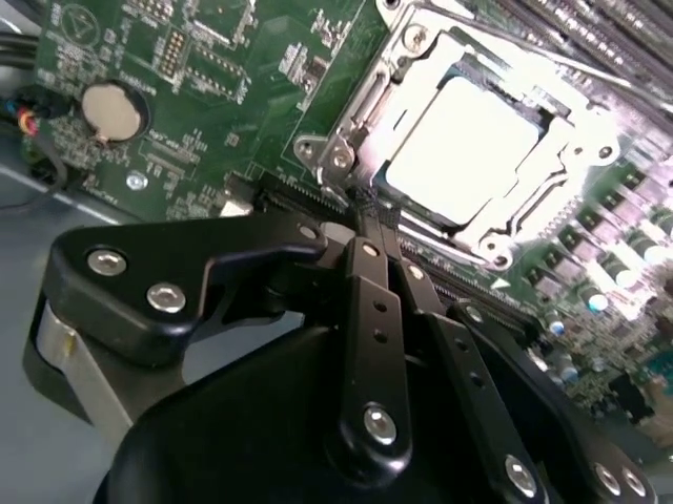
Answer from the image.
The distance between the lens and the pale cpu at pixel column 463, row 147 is 14.4 centimeters.
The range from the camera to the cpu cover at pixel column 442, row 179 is 15.1 centimeters.
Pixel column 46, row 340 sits 7.6 centimeters from the camera.
